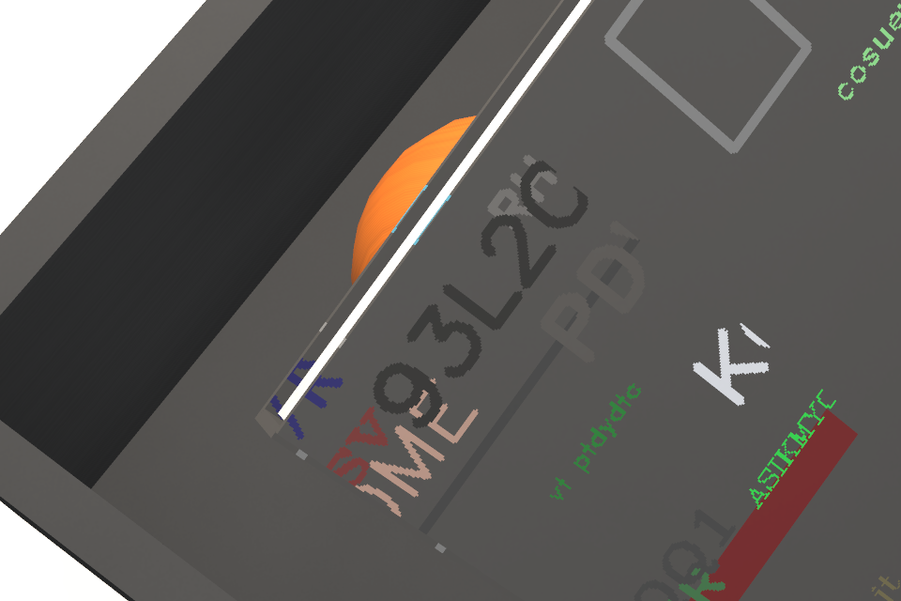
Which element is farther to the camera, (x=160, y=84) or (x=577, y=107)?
(x=160, y=84)

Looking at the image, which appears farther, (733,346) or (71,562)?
(71,562)

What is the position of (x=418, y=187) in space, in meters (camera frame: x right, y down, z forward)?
(-0.007, -0.023, 0.350)

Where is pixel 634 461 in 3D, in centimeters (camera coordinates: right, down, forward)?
(2.7, 2.3, 24.6)

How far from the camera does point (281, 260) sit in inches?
17.77

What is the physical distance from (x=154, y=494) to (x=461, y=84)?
0.459ft

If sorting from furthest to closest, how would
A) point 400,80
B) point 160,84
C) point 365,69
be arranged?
point 400,80 → point 365,69 → point 160,84

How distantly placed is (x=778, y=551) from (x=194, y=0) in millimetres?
283

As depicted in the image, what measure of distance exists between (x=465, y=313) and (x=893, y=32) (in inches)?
2.99

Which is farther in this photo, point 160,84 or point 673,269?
point 160,84

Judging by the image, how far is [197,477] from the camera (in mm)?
432

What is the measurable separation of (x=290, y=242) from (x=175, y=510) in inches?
3.04

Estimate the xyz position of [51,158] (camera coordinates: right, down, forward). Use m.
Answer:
(-0.110, -0.039, 0.464)

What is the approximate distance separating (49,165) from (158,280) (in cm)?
9.7

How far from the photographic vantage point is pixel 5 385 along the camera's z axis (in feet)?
1.133

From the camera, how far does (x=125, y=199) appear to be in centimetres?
34.1

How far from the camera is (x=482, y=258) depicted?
23.1cm

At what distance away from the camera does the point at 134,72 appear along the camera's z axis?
47.3 centimetres

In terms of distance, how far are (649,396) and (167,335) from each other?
0.637ft

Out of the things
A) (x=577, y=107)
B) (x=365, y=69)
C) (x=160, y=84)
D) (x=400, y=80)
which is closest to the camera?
(x=577, y=107)

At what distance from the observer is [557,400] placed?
24.0cm

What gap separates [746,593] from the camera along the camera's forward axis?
257mm

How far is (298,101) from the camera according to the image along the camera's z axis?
393 millimetres
